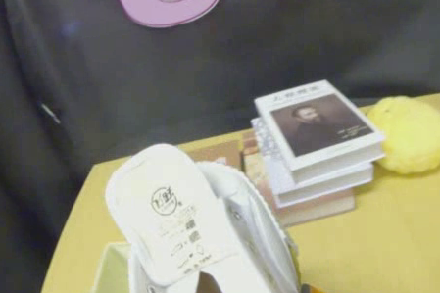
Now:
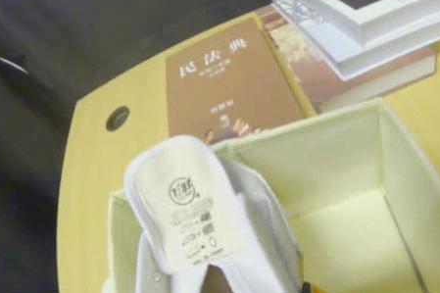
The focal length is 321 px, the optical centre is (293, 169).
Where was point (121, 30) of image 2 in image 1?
[142, 116]
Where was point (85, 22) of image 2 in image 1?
[116, 100]
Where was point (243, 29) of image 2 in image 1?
[228, 149]
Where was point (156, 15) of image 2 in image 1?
[172, 112]
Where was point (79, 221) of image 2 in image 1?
[70, 259]
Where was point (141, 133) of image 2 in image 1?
hidden
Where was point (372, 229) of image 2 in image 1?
out of view
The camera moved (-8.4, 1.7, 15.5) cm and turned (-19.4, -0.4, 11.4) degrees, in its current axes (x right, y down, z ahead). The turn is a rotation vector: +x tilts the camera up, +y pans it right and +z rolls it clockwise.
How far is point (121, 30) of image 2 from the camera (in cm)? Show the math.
Match in image 1: (142, 116)
Lens distortion: too large to triangulate
Depth by eye ≈ 62.5 cm
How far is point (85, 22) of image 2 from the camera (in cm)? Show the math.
Match in image 1: (116, 100)
Lens distortion: too large to triangulate
Depth by eye ≈ 56.3 cm
